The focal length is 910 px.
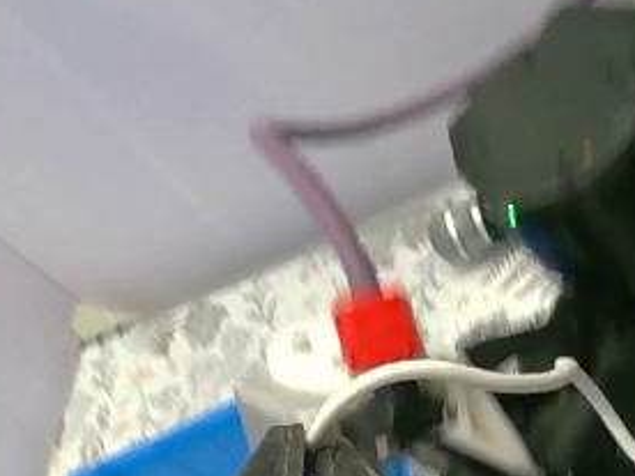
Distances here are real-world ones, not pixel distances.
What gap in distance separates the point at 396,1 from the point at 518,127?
0.492 m

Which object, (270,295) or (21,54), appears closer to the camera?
(21,54)

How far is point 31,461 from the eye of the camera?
2.887 ft

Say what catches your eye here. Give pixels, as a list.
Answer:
- white cable (615, 426)

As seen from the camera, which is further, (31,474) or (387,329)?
(31,474)

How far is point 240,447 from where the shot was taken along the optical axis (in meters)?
0.632

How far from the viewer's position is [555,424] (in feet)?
0.837

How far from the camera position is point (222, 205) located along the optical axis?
0.884 m

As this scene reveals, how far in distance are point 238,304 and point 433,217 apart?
0.765 ft

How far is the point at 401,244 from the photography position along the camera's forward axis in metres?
0.791

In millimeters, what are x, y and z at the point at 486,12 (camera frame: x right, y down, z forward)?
(129, -170, 711)

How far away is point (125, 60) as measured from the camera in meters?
0.771

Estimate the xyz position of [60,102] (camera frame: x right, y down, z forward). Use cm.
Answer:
(-22.6, -11.8, 81.4)

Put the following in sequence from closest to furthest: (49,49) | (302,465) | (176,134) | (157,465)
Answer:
(302,465)
(157,465)
(49,49)
(176,134)

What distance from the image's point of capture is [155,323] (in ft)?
3.064

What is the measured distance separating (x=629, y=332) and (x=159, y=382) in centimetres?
65.6

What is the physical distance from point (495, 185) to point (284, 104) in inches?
22.34

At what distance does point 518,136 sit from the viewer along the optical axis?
24.0 centimetres
